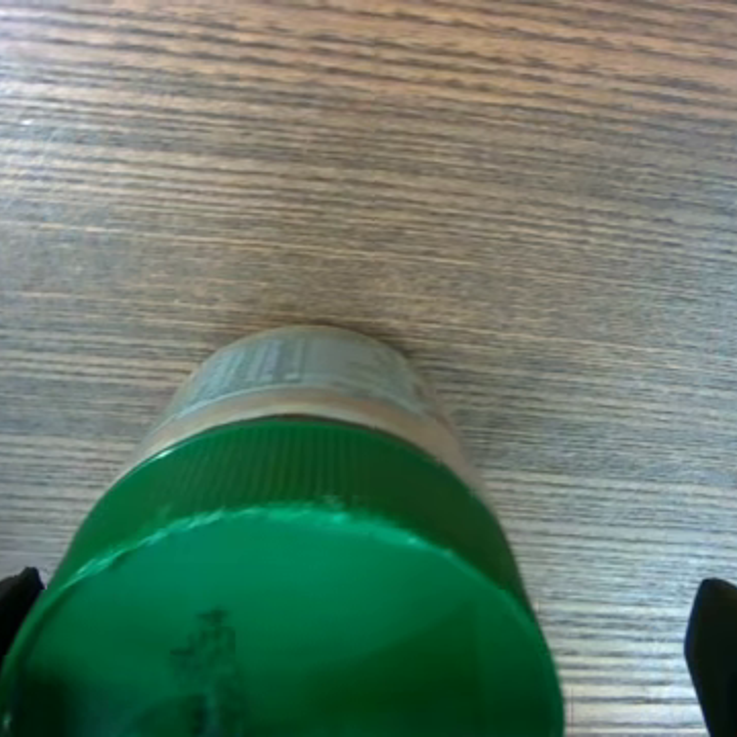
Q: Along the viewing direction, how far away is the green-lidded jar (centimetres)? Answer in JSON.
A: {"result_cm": 6.9}
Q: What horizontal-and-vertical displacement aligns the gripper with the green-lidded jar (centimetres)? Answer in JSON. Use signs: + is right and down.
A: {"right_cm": -0.9, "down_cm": -2.0}
